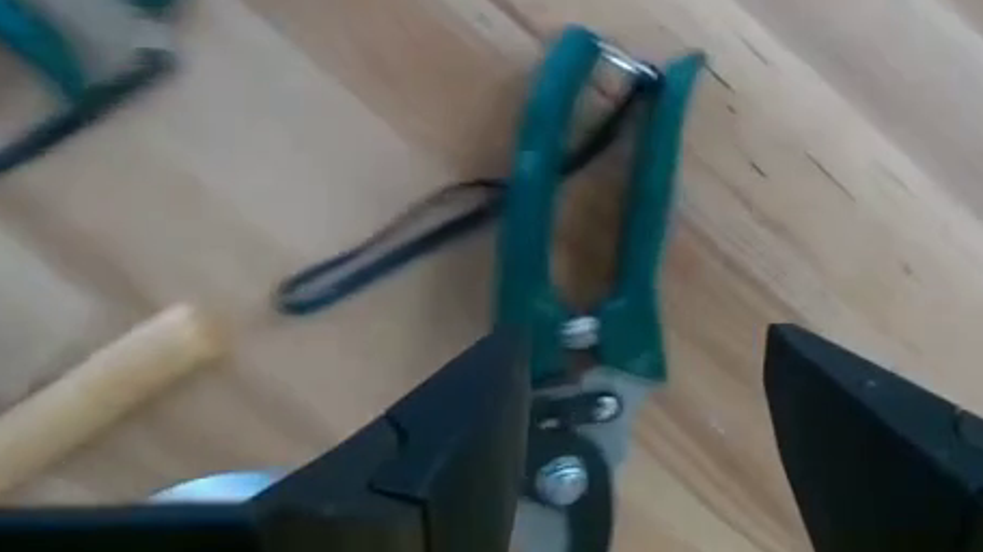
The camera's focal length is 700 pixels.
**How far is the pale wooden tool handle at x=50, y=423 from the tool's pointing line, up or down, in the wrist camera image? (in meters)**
down: 0.055

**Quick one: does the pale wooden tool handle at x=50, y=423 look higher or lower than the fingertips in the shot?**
Lower.

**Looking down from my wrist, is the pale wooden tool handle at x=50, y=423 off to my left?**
Yes.

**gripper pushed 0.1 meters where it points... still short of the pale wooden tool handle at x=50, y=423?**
No.

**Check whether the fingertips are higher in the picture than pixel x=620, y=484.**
Yes.

